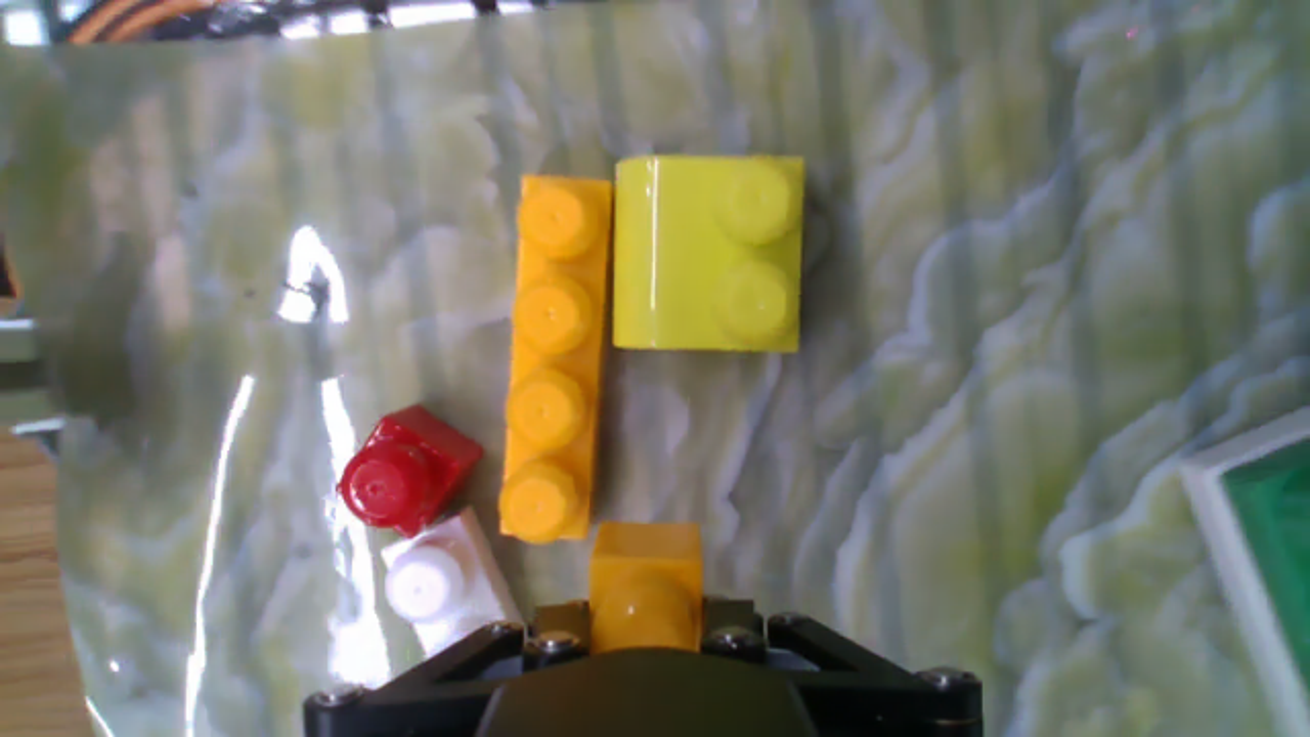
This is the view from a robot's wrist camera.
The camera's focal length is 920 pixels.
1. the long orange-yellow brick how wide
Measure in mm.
31mm.
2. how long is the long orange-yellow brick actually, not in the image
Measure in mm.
119mm.
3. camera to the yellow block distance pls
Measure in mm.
297mm.
